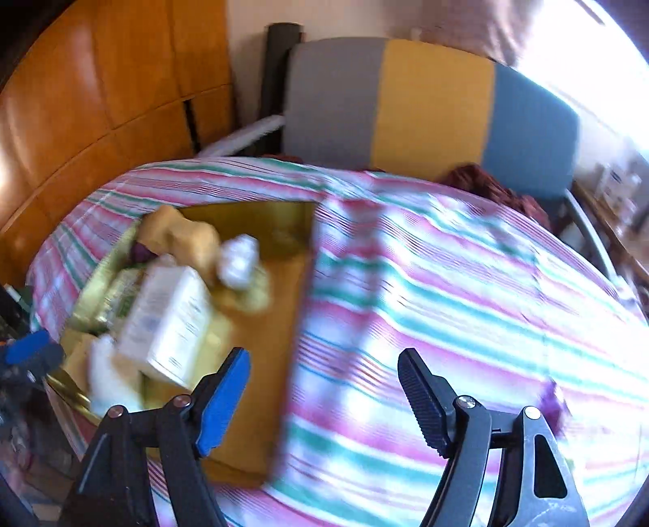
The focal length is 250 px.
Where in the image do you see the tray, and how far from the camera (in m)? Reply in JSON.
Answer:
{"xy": [260, 345], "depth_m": 0.218}

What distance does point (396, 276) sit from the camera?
0.26 metres

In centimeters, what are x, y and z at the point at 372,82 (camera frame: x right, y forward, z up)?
(17.1, 63.3, 68.6)

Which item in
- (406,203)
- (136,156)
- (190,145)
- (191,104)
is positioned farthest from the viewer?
(190,145)

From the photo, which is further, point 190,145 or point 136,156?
point 190,145

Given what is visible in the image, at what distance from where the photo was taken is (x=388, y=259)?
26.6 centimetres

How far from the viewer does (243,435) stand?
0.542ft

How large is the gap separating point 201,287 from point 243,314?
50 millimetres

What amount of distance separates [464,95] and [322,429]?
36.27 inches

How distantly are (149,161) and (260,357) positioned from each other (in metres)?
1.10

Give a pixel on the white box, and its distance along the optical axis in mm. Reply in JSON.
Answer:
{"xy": [170, 324], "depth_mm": 174}

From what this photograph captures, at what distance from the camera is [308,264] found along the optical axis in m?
0.28

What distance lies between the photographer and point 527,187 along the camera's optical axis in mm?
591

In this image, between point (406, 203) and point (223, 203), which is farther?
point (406, 203)

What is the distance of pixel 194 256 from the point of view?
23.3 cm

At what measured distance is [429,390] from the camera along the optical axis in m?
0.08

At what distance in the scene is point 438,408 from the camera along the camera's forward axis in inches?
2.67

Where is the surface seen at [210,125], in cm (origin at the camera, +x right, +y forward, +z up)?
(-57.8, 100.3, 81.7)

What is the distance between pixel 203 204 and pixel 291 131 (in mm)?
772
